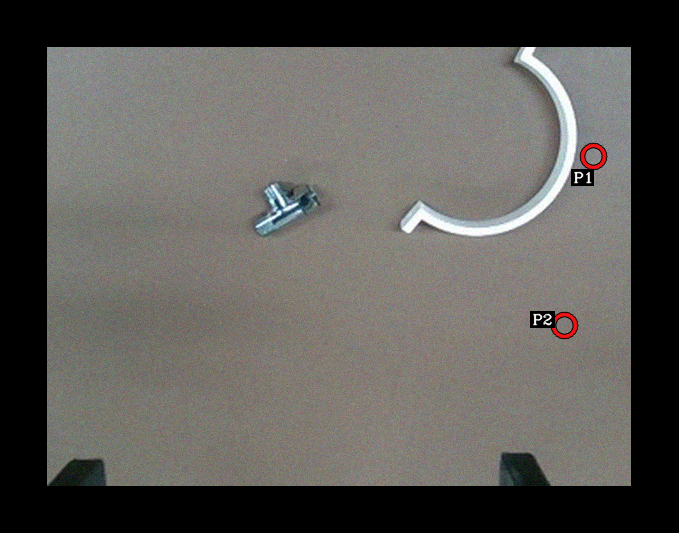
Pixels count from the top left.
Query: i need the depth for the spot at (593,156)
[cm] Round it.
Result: 56
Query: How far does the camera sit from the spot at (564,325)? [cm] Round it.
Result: 60
